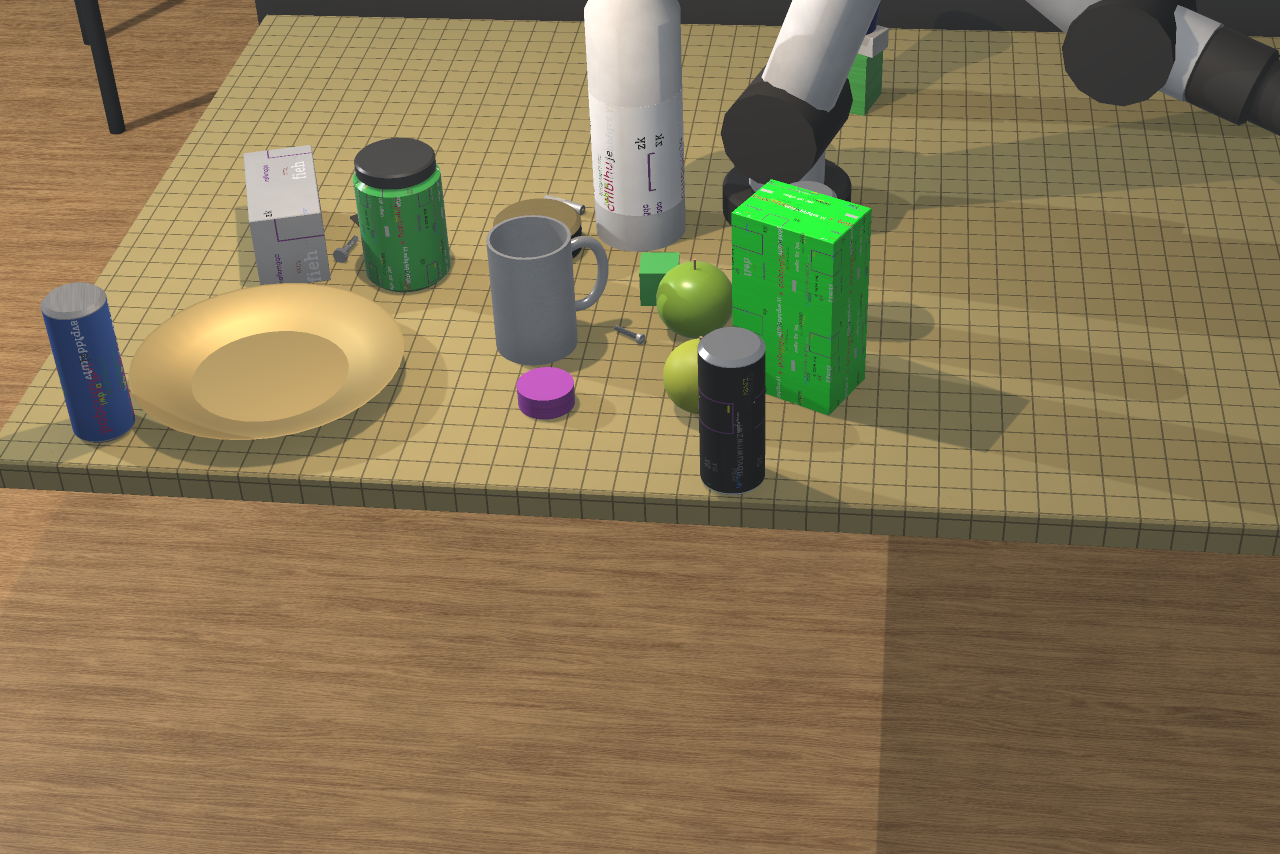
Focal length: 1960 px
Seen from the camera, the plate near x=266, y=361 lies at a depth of 6 ft.
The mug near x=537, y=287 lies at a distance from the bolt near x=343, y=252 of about 1 ft.
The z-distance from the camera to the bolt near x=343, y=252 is 6 ft.
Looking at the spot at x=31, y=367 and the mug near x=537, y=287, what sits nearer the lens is the mug near x=537, y=287.
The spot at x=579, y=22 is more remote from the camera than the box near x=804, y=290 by 2 ft.
